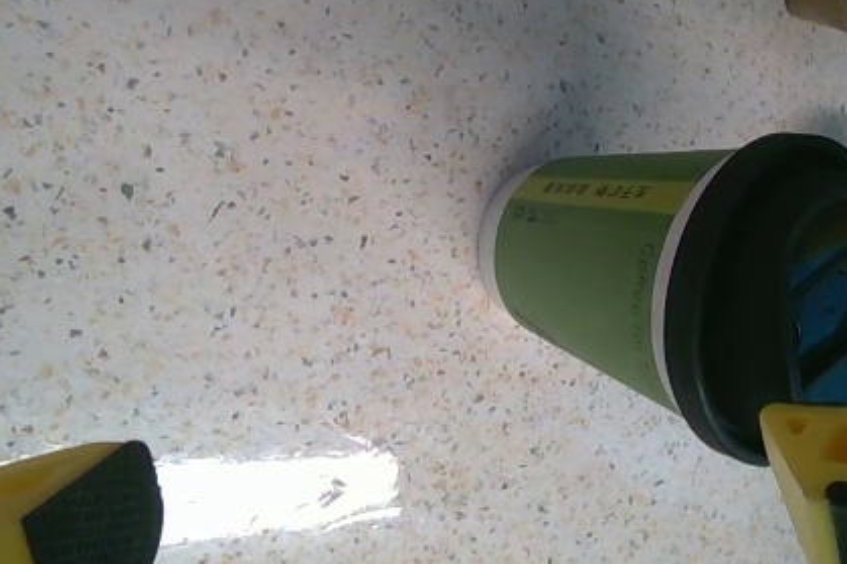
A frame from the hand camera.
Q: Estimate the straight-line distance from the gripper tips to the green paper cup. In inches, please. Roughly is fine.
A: 4
